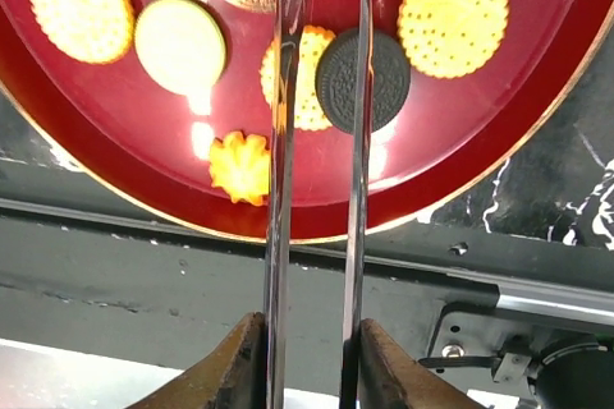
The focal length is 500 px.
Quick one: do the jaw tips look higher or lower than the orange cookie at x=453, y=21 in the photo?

lower

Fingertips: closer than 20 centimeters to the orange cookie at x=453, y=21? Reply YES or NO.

YES

